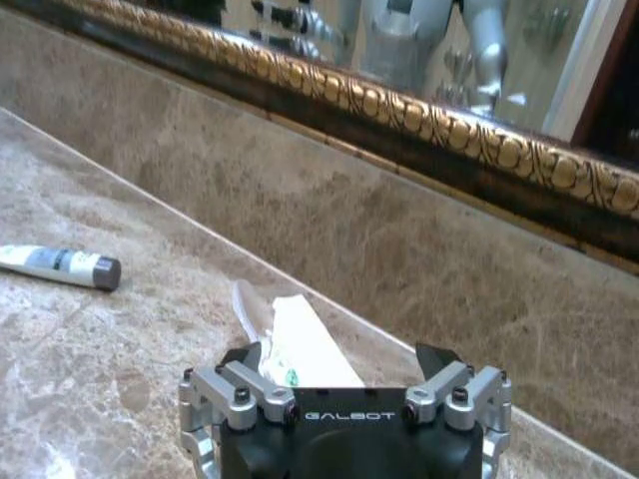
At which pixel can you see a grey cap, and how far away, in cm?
(107,273), 28.6 cm

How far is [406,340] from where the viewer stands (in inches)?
13.20

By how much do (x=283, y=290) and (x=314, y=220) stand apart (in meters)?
0.068

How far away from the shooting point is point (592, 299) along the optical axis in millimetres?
261

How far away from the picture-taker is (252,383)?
0.136 m

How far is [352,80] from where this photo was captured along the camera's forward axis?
29.5cm

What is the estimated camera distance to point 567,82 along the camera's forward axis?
143.0 centimetres

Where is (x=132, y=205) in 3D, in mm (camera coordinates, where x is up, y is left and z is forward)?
(40, 249, 422)

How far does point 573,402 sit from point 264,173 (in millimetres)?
340

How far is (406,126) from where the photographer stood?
28.2 cm

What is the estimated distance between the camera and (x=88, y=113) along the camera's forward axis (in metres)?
0.471

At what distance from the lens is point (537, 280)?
274mm

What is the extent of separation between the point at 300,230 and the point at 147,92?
0.248m

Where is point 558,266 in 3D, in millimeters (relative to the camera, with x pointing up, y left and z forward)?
(-13, -194, 266)

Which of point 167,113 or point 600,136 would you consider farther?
point 600,136

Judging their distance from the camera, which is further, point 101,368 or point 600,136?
point 600,136

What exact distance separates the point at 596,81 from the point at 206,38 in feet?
4.392

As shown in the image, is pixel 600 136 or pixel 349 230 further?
pixel 600 136
